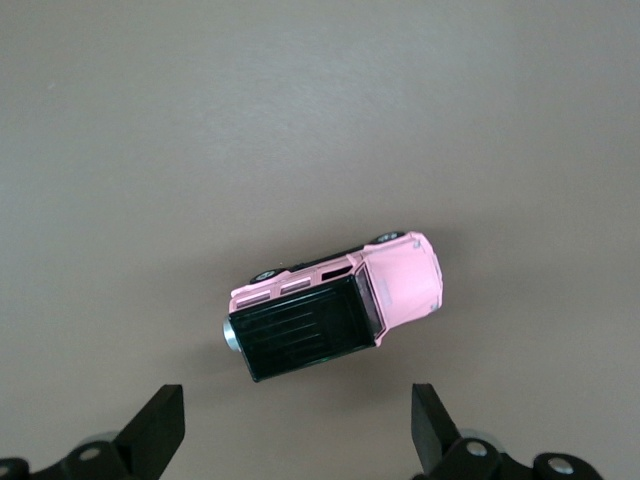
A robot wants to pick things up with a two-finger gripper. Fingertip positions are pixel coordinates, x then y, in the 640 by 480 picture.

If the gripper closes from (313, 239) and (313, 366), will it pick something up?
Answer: Yes

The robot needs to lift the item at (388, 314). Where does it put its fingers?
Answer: [[323, 229], [354, 356]]

